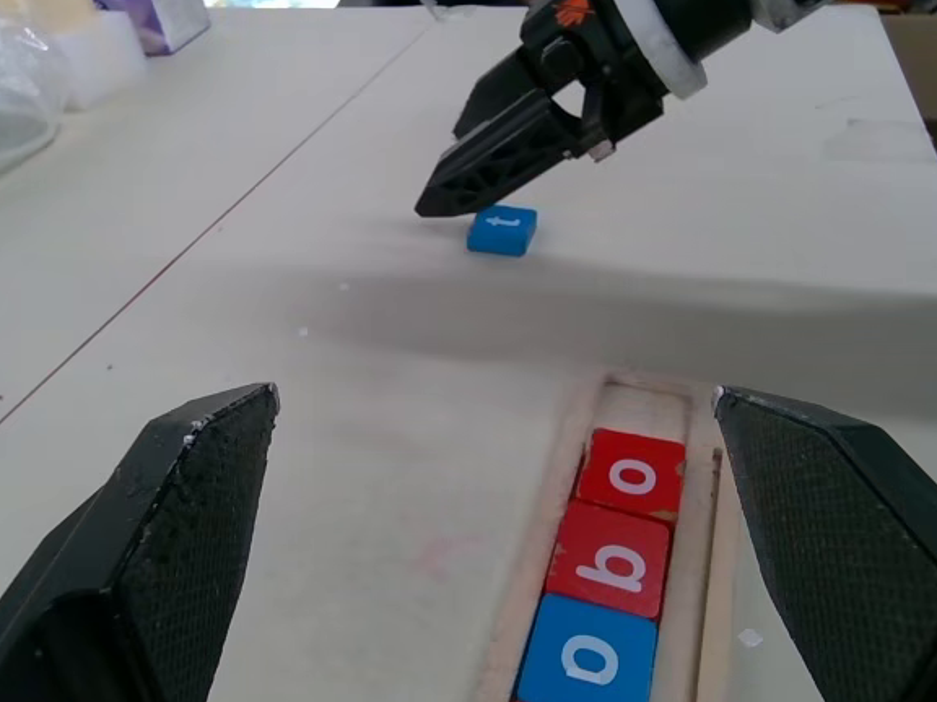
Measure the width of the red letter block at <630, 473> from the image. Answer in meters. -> 0.030
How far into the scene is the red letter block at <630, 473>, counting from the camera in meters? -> 0.208
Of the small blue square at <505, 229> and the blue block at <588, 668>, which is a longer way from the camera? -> small blue square
